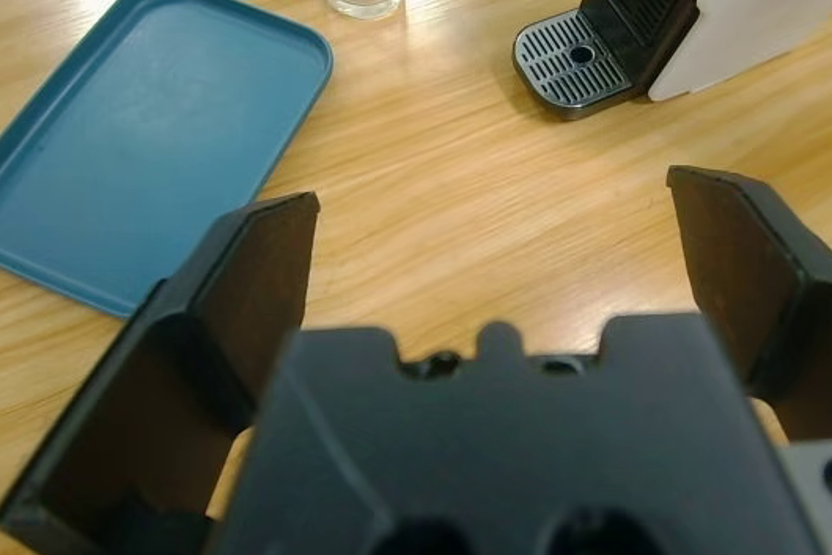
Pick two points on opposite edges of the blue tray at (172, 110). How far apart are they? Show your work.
Actual span ~ 24.0 cm
Opposite edges: (31, 279), (258, 10)
Span in pixels = sqrt((258 - 31)**2 + (279 - 10)**2) = 352 px
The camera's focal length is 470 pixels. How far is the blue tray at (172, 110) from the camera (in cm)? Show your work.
Distance = focal length * actual span / span in pixels = 470 * 24.0 / 352 = 32.0 cm
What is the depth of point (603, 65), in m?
0.365
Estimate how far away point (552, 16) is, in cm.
37.7
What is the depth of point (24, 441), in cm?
25.4
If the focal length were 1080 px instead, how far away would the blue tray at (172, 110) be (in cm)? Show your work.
Distance = focal length * actual span / span in pixels = 1080 * 24.0 / 352 = 73.6 cm
